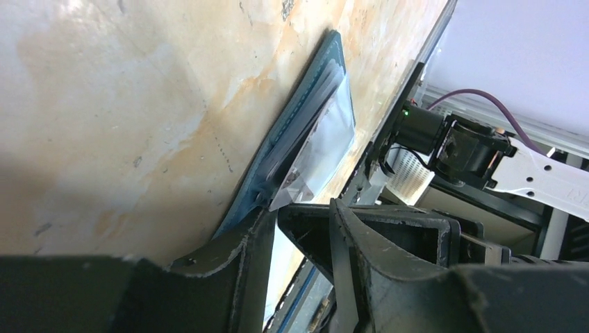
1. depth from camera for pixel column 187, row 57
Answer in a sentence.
The camera sees pixel column 187, row 57 at a depth of 71 mm.
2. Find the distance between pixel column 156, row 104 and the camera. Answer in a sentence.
The scene depth at pixel column 156, row 104 is 69 mm.
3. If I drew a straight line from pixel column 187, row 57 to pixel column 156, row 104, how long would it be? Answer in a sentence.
The distance of pixel column 187, row 57 from pixel column 156, row 104 is about 13 mm.
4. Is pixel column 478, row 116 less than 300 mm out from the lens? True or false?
False
